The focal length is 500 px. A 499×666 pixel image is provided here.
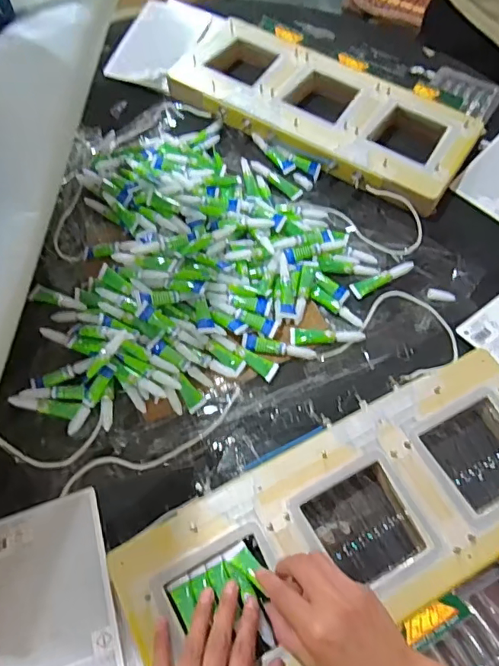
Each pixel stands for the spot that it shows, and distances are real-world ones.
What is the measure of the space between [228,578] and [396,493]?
17.1 cm

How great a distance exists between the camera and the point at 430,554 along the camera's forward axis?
17.10 inches

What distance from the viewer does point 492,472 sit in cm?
47.4

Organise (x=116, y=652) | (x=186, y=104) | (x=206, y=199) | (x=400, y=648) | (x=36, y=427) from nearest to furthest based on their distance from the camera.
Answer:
(x=400, y=648), (x=116, y=652), (x=36, y=427), (x=206, y=199), (x=186, y=104)

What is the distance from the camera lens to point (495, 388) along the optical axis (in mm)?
500

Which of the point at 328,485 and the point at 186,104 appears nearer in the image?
the point at 328,485

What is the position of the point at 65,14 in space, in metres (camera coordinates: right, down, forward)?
(-0.202, -0.352, 0.556)

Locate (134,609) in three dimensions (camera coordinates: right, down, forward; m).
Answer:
(-0.096, 0.230, 0.414)

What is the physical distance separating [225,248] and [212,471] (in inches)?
10.22

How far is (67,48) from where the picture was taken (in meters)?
0.54

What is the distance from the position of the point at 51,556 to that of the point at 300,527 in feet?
0.74

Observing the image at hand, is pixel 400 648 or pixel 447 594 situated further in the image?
pixel 447 594

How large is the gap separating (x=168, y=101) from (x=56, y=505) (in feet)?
1.90

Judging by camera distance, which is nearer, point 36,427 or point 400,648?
point 400,648

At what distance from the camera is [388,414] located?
1.600 feet

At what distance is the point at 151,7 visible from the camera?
825mm

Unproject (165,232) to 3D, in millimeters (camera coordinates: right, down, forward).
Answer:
(-102, -124, 612)

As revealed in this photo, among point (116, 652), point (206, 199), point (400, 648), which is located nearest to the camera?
point (400, 648)

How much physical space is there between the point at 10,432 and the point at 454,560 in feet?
1.47

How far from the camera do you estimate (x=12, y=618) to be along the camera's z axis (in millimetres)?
425

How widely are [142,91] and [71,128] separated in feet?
0.92

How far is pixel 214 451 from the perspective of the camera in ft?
1.67

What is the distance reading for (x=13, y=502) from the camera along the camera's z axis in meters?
0.49
